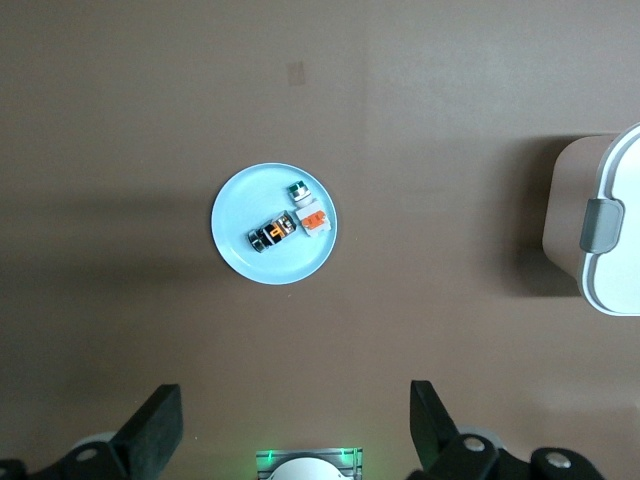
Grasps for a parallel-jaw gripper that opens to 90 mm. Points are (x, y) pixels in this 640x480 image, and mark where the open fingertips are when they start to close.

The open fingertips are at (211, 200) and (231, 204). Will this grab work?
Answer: Yes

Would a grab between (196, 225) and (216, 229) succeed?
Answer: No

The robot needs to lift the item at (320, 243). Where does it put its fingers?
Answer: [[288, 201], [338, 200]]

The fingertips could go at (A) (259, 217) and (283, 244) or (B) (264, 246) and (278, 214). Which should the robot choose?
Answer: A

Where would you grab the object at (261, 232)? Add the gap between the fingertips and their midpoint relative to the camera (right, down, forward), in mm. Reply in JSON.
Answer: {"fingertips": [[263, 215], [282, 243]], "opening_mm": 51, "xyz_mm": [-75, -21, 580]}

